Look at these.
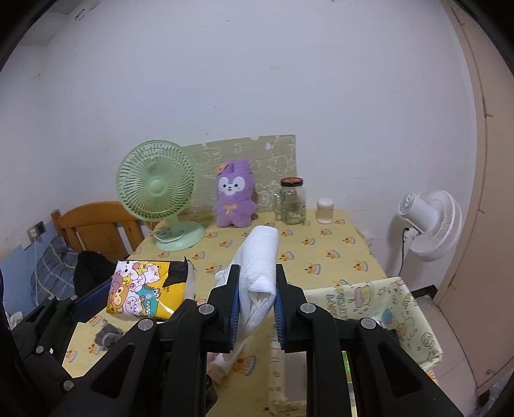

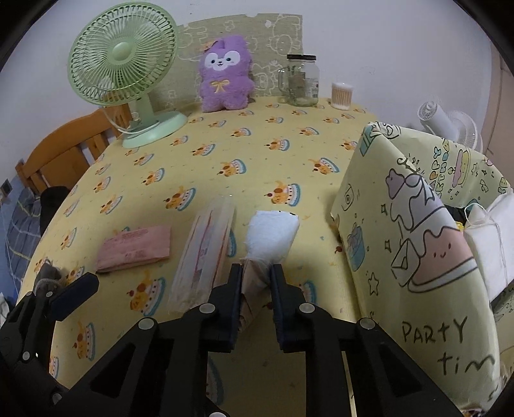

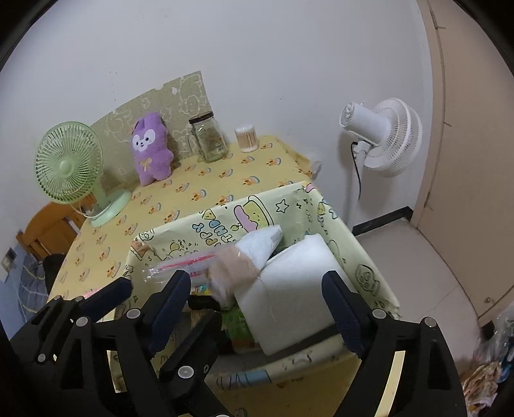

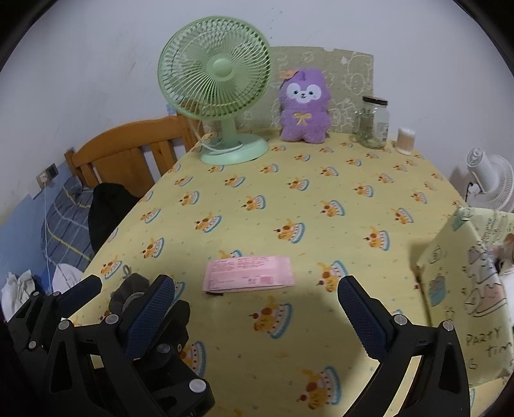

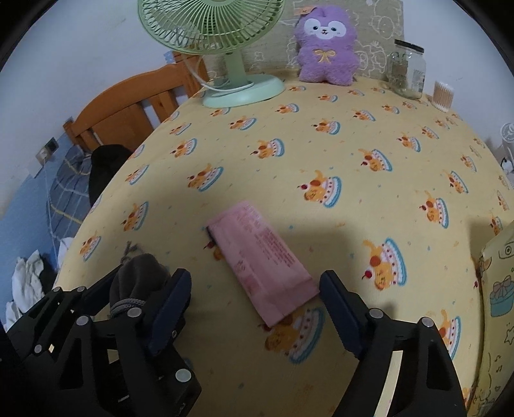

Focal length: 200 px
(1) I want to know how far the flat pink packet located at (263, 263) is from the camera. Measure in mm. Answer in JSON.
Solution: {"estimate_mm": 124}
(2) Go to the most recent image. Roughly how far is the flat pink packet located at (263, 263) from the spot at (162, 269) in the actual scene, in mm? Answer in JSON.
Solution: {"estimate_mm": 69}
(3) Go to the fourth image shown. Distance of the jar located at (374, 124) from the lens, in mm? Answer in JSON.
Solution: {"estimate_mm": 395}
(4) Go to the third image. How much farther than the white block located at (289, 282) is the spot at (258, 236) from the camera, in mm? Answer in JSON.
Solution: {"estimate_mm": 35}
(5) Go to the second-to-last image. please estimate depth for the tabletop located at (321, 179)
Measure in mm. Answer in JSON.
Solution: {"estimate_mm": 336}
